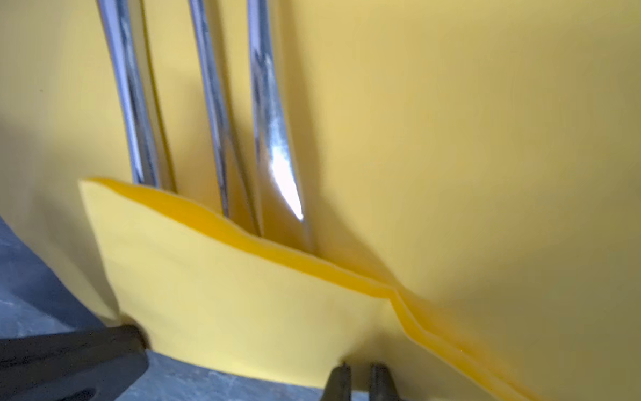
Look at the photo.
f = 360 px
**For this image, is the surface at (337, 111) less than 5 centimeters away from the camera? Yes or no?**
no

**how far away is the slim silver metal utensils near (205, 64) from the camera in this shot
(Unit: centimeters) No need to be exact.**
9 centimeters, roughly.

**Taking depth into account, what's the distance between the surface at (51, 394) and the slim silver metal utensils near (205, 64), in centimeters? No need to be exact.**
It comes to 10 centimeters.

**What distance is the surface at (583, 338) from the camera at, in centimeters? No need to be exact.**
7 centimeters.

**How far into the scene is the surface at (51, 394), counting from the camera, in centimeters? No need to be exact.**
It's about 12 centimeters away.

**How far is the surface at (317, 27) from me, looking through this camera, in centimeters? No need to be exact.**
Close to 7 centimeters.

